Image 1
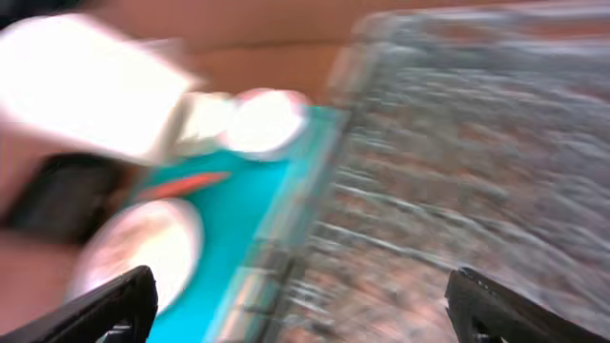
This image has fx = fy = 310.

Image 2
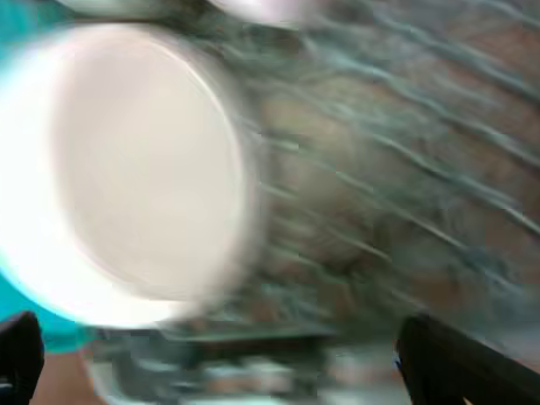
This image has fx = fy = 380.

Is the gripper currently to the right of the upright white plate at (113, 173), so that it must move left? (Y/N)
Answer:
Y.
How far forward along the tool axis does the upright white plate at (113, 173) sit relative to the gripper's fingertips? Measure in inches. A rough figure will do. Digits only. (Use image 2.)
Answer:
4
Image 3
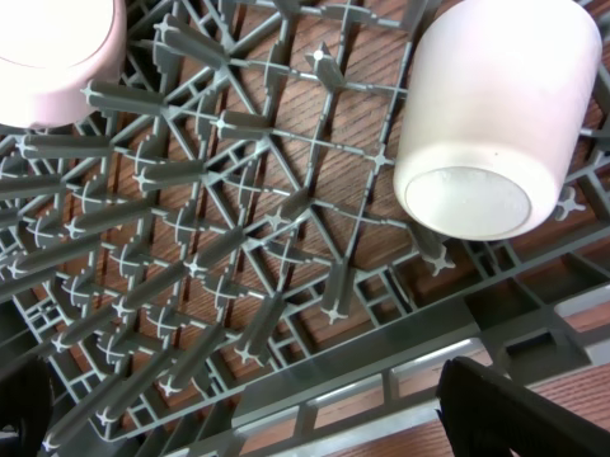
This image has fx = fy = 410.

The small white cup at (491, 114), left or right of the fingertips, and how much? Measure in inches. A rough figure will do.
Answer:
3 to the right
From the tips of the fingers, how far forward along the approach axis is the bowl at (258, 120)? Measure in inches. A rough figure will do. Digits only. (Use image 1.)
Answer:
16
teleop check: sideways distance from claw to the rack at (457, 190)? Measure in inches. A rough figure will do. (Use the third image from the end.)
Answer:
7 to the right
